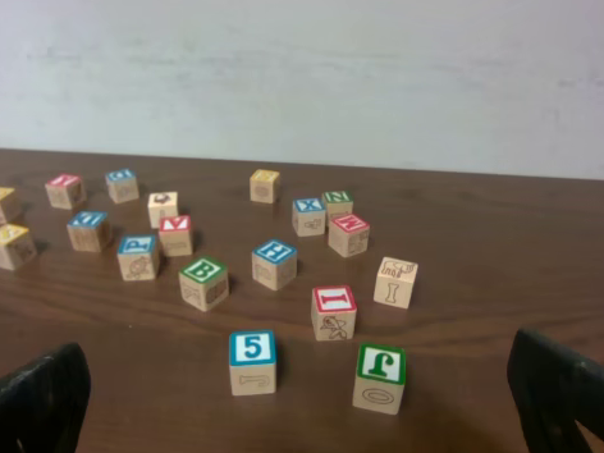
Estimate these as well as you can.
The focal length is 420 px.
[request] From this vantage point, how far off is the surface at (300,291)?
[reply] about 37.5cm
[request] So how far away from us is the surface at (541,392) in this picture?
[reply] about 8.4cm
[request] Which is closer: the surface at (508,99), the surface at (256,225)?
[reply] the surface at (256,225)
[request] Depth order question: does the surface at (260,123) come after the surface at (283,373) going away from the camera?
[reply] yes
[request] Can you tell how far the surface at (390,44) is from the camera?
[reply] about 52.5cm
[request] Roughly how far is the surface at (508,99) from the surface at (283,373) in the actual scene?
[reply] about 46.5cm
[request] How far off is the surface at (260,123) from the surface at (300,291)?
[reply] about 30.6cm
